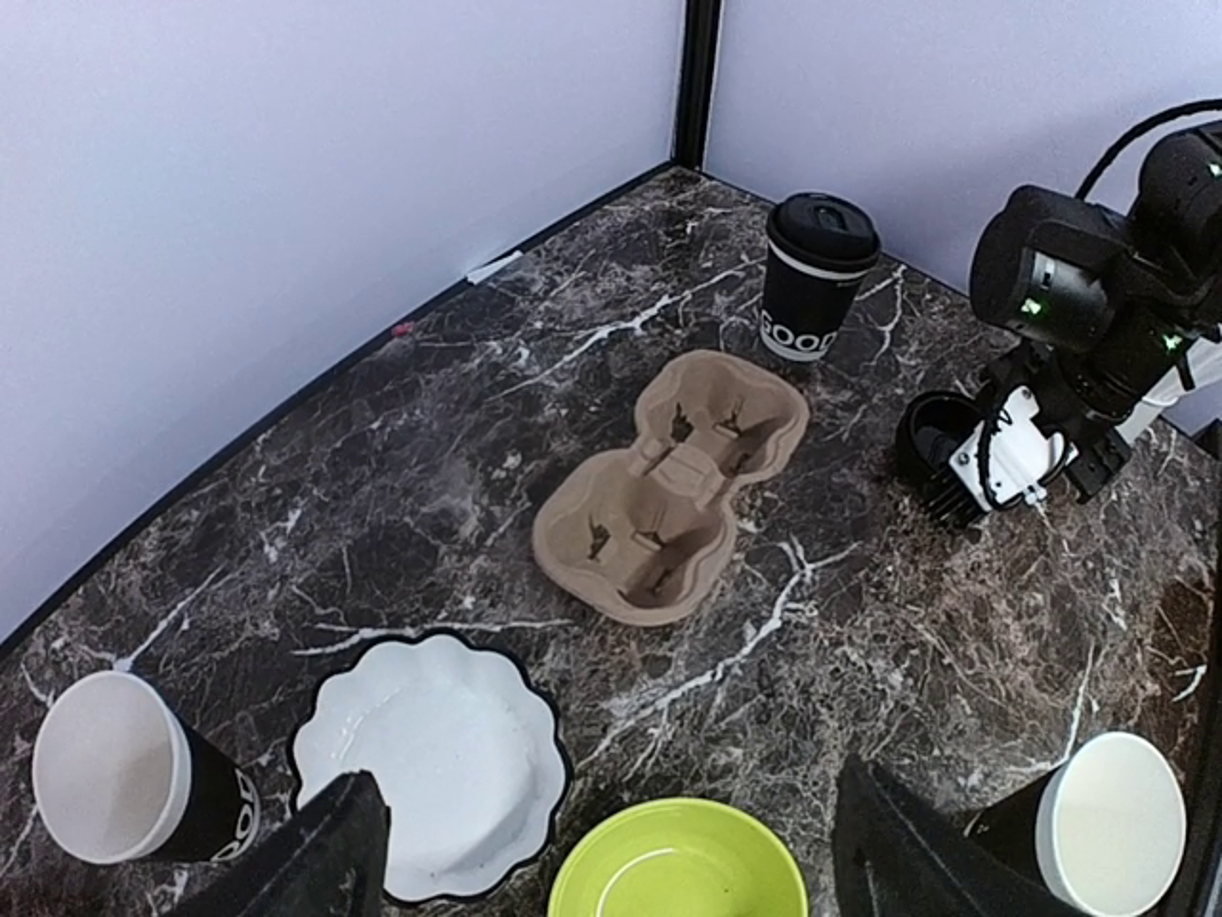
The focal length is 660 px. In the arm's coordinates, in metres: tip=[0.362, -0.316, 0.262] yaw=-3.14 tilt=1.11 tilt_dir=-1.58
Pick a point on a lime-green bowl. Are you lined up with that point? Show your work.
Lime-green bowl: at (673, 858)
Where the gripper would land, going straight down: (597, 883)
Gap right in the image ~ 0.037 m
Gap up in the image ~ 0.012 m
Image right, in the arm's axes = (cos(yaw), sin(yaw)) = (cos(-3.14), sin(-3.14)) = (-1.000, -0.002)
Image up, in the arm's axes = (-sin(yaw), cos(yaw)) = (0.002, -1.000)
Move = gap right * image right + gap up * image up = 0.037 * (-1.000, -0.002) + 0.012 * (0.002, -1.000) = (-0.037, -0.012) m
New position = tip + move = (0.362, -0.316) + (-0.037, -0.012) = (0.325, -0.328) m
Length of the move = sqrt((-0.037)**2 + (-0.012)**2) = 0.039 m
Lined up (within 0.02 m)? 0.039 >= 0.02, so no
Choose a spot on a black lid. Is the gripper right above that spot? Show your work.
Black lid: at (825, 230)
Where the gripper would land, going straight down: (597, 883)
Gap right in the image ~ 0.164 m
Gap up in the image ~ 0.382 m
Image right, in the arm's axes = (cos(yaw), sin(yaw)) = (cos(-3.14), sin(-3.14)) = (-1.000, -0.002)
Image up, in the arm's axes = (-sin(yaw), cos(yaw)) = (0.002, -1.000)
Move = gap right * image right + gap up * image up = 0.164 * (-1.000, -0.002) + 0.382 * (0.002, -1.000) = (-0.163, -0.382) m
New position = tip + move = (0.362, -0.316) + (-0.163, -0.382) = (0.199, -0.698) m
Length of the move = sqrt((-0.163)**2 + (-0.382)**2) = 0.415 m
Lined up (within 0.02 m)? 0.415 >= 0.02, so no
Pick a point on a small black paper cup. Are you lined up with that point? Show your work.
Small black paper cup: at (128, 784)
Where the gripper would land, going straight down: (597, 883)
Gap right in the image ~ -0.230 m
Gap up in the image ~ 0.014 m
Image right, in the arm's axes = (cos(yaw), sin(yaw)) = (cos(-3.14), sin(-3.14)) = (-1.000, -0.002)
Image up, in the arm's axes = (-sin(yaw), cos(yaw)) = (0.002, -1.000)
Move = gap right * image right + gap up * image up = -0.230 * (-1.000, -0.002) + 0.014 * (0.002, -1.000) = (0.230, -0.014) m
New position = tip + move = (0.362, -0.316) + (0.230, -0.014) = (0.592, -0.330) m
Length of the move = sqrt(0.230**2 + (-0.014)**2) = 0.230 m
Lined up (within 0.02 m)? 0.230 >= 0.02, so no
